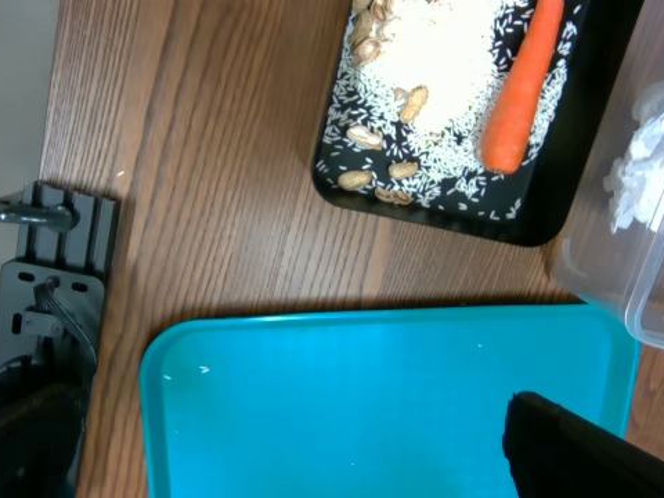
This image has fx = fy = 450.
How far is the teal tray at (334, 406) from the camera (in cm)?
38.3
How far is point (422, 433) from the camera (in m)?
0.393
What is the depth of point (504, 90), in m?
0.315
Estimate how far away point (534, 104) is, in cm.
31.1
